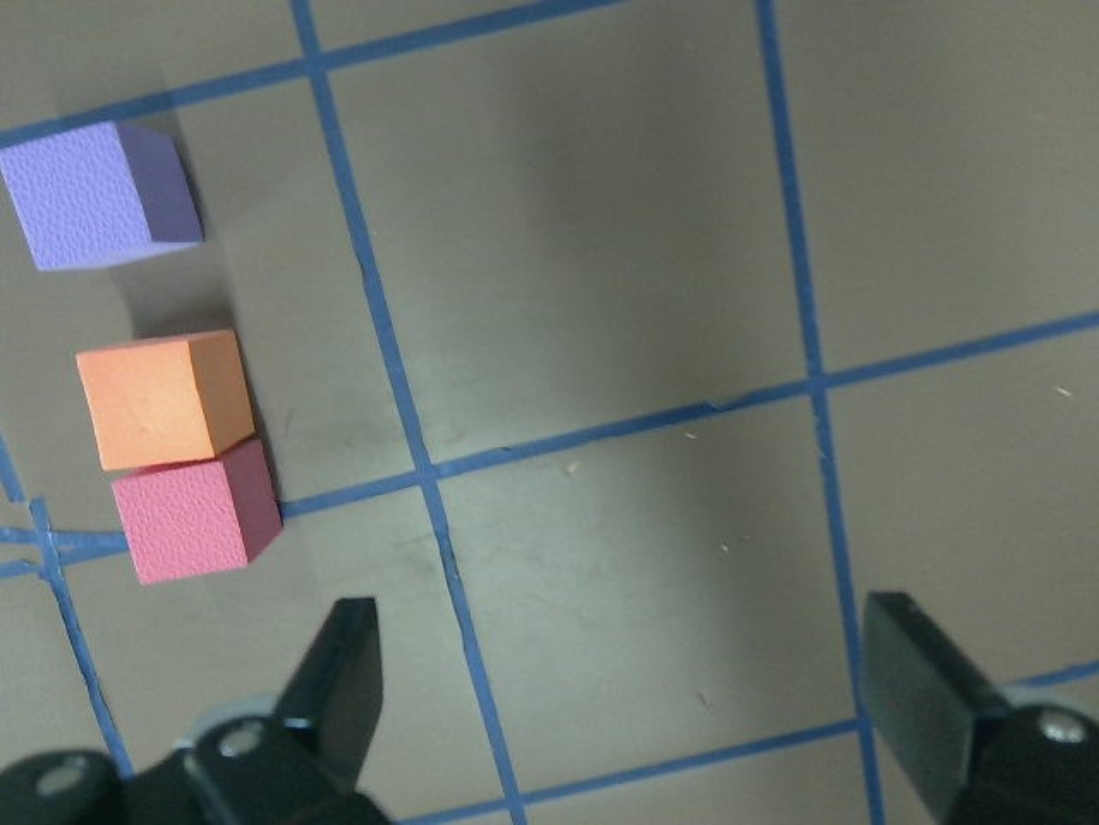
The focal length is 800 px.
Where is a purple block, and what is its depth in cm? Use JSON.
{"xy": [95, 193], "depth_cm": 37.5}
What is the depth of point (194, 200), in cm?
43.6
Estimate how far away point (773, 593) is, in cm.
50.5
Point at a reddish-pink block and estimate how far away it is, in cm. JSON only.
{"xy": [186, 511], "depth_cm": 42.1}
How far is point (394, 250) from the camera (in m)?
0.447
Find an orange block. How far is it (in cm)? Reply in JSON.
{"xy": [158, 399], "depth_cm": 40.6}
